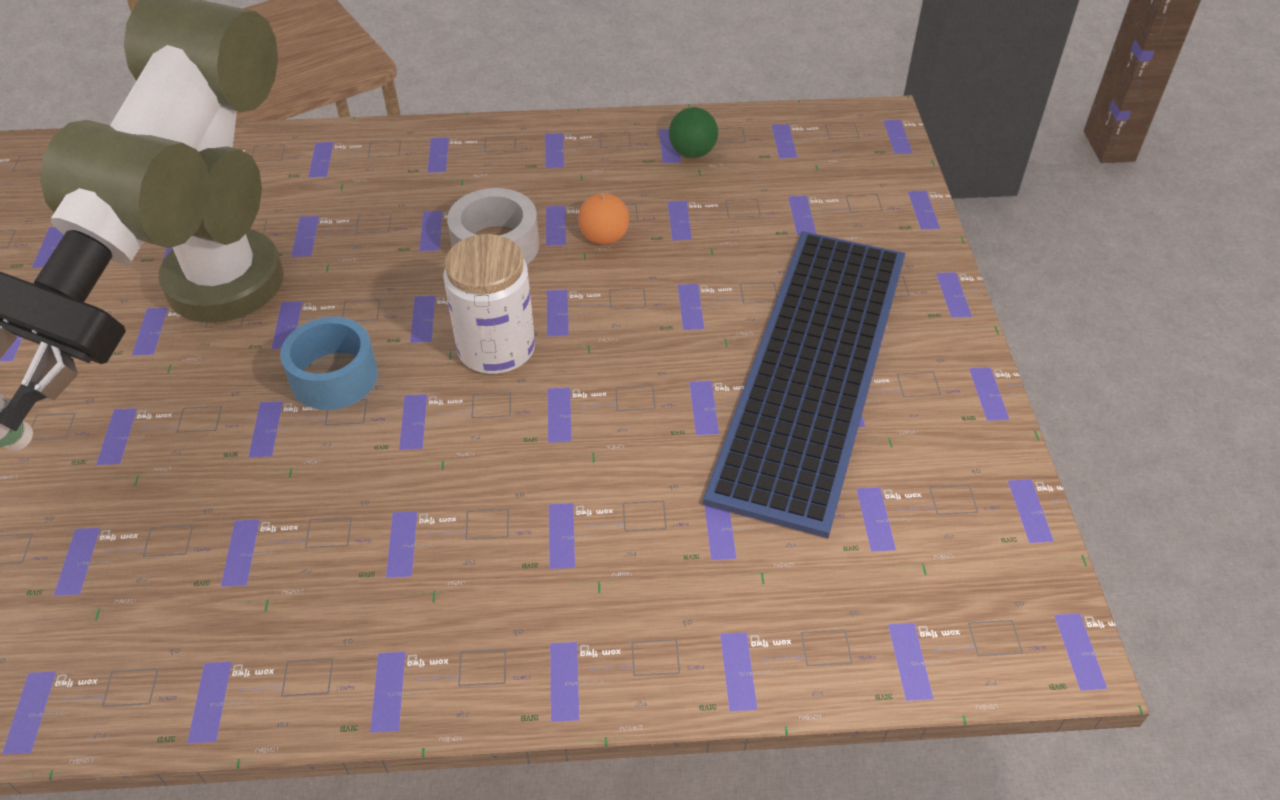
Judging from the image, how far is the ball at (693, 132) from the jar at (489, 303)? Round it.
The distance is about 0.4 metres.

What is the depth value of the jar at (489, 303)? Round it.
That's 1.2 metres.

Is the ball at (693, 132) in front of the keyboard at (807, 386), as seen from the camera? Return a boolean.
False

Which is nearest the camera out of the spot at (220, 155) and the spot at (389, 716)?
Looks like the spot at (389, 716).

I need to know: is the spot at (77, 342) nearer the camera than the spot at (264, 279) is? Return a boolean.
True

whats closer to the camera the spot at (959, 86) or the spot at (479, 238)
The spot at (479, 238) is nearer.

